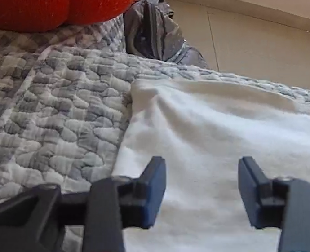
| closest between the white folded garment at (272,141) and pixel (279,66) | white folded garment at (272,141) |
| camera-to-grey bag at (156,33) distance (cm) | 70.7 |
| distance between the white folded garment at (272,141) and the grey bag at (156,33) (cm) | 50.2 |
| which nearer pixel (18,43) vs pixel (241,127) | pixel (241,127) |
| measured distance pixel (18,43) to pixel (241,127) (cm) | 28.8 |
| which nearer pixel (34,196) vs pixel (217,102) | pixel (34,196) |
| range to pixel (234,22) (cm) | 197.3 |
